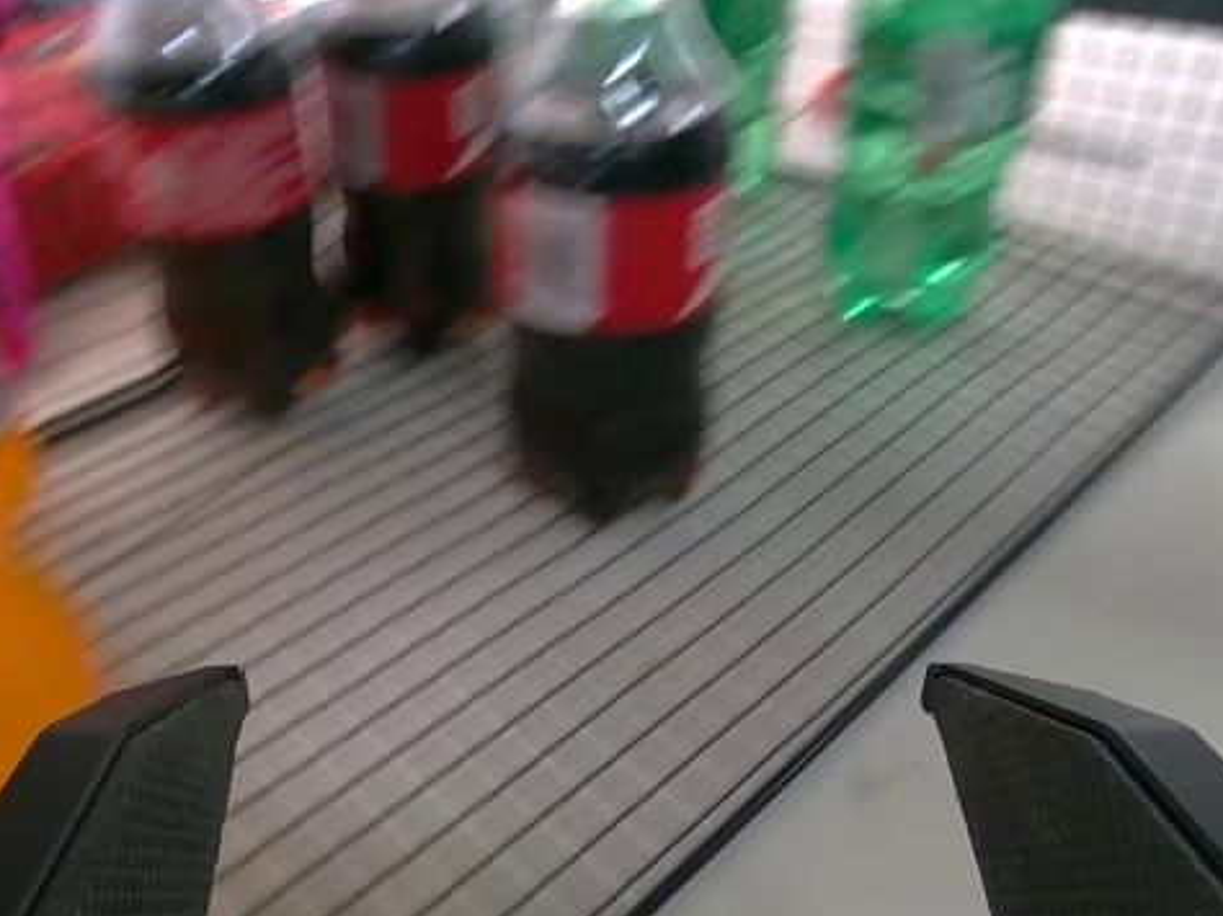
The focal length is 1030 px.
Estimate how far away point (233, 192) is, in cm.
28.7
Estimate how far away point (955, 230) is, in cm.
34.8
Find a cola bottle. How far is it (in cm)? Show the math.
Position in the image: (197, 81)
Edge pixels: (123, 209), (309, 176)
Span in the image = √((309 − 123)² + (209 − 176)²) = 189 px
True span ≈ 5.4 cm
Depth = focal length × true span / span in the image = 1030 × 5.4 / 189 = 29.4 cm
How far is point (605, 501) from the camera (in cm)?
28.7
